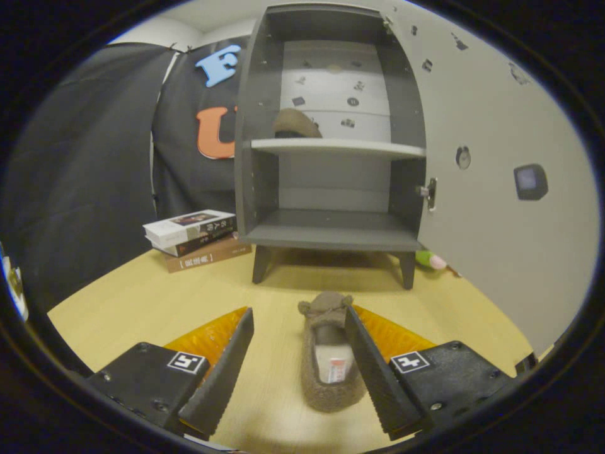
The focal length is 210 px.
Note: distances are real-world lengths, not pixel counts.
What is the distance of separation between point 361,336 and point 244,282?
37.5cm

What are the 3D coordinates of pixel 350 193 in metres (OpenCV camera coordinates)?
(0.143, -0.113, 0.594)

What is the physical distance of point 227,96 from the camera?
0.734 metres

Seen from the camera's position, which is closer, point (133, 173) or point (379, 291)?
point (379, 291)

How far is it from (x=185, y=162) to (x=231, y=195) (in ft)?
1.041

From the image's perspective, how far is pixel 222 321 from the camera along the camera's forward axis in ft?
0.374

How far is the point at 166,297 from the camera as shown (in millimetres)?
338

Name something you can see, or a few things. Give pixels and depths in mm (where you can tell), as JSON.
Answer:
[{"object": "table", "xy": [140, 302], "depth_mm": 299}, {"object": "shoe", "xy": [329, 352]}]

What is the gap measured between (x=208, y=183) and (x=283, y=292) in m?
0.686

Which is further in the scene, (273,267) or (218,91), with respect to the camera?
(218,91)

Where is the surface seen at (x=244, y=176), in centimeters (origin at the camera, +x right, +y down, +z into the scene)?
(-11.0, -11.1, 37.0)

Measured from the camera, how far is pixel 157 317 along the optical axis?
27.3cm

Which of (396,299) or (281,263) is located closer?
(396,299)

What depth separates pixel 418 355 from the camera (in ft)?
0.211

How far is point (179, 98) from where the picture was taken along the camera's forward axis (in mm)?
734

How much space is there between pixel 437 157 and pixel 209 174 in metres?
0.850

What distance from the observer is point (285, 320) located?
31.9 centimetres

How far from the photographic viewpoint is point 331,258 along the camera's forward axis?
0.563 metres
